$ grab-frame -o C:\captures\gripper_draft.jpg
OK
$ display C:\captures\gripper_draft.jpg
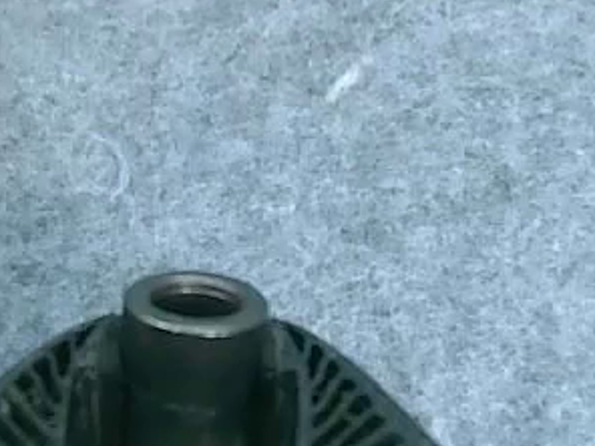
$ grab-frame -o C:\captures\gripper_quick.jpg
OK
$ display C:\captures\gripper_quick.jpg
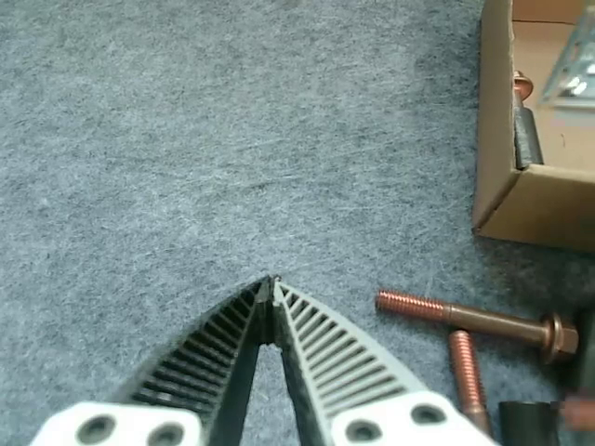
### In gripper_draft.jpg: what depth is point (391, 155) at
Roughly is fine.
roughly 20cm

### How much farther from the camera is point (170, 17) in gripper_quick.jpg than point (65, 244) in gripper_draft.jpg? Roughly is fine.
8cm

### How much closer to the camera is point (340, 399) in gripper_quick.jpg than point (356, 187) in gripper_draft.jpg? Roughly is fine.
12cm

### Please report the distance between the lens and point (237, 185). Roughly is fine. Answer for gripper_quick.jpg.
roughly 21cm

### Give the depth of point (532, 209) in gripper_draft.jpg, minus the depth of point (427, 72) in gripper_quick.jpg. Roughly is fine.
-4cm

